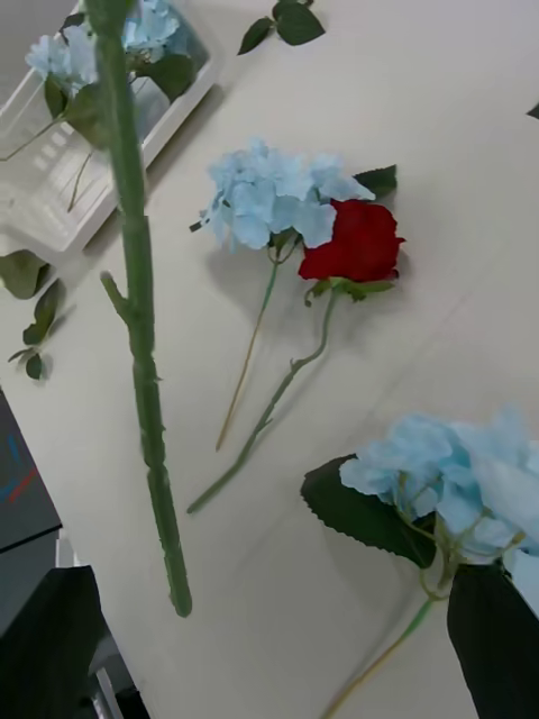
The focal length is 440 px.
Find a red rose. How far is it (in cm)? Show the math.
Pixel: (362, 240)
Edges: (350, 278), (353, 200)
Span in the image = sqrt((353 - 350)**2 + (278 - 200)**2) = 78 px
True span ~ 6.0 cm
Distance from the camera = focal length * true span / span in the image = 440 * 6.0 / 78 = 33.8 cm
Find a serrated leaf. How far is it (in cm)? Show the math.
Pixel: (294, 24)
Edges: (281, 35), (312, 14)
Span in the image = sqrt((312 - 281)**2 + (35 - 14)**2) = 37 px
True span ~ 4.8 cm
Distance from the camera = focal length * true span / span in the image = 440 * 4.8 / 37 = 57.1 cm
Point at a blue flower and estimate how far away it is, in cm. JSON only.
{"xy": [253, 196], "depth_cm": 34.5}
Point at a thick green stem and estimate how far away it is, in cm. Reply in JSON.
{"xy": [294, 367], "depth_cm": 39.0}
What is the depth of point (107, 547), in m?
0.437
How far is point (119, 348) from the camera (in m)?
0.526
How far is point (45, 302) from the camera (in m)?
0.628
